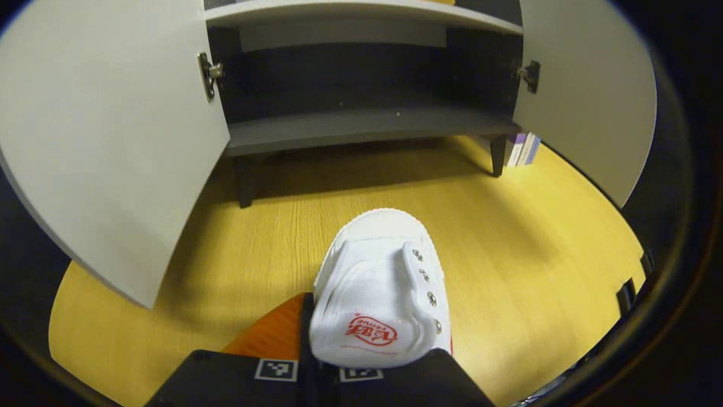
point <118, 196> distance from viewpoint (millimetres): 83
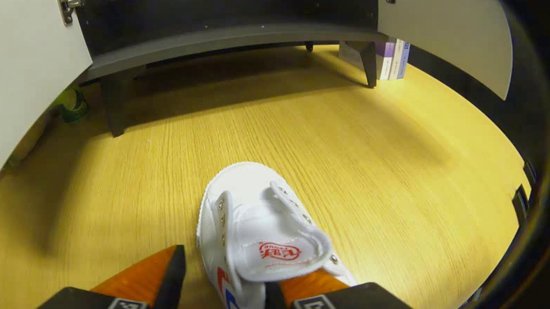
point <374, 192> distance from viewpoint (millimetres): 225
